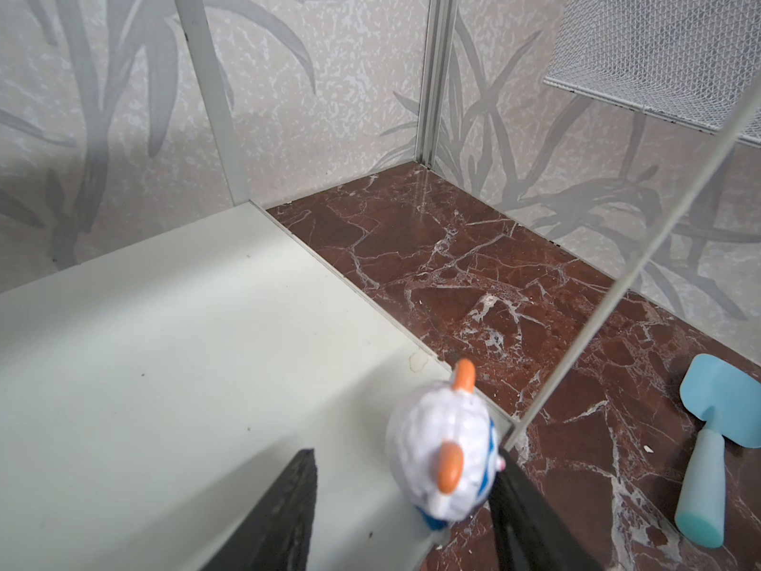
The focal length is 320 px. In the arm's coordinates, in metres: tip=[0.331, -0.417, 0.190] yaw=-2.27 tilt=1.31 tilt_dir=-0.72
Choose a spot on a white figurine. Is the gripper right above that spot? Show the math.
White figurine: at (440, 438)
Where the gripper would land: (399, 469)
Offset right in the image ≈ 0.006 m
Offset up in the image ≈ -0.005 m (as if seen from straight overhead; perspective puts the point's pixel above the landing spot)
Image right, in the arm's axes = (cos(yaw), sin(yaw)) = (cos(-2.27), sin(-2.27)) = (-0.644, -0.765)
Image up, in the arm's axes = (-sin(yaw), cos(yaw)) = (0.765, -0.644)
Move = offset right * image right + offset up * image up = 0.006 * (-0.644, -0.765) + (-0.005) * (0.765, -0.644) = (-0.008, -0.001) m
New position = tip + move = (0.331, -0.417) + (-0.008, -0.001) = (0.323, -0.418) m
Length of the move = sqrt((-0.008)^2 + (-0.001)^2) = 0.008 m
Lined up (within 0.02 m)? 0.008 < 0.02, so yes
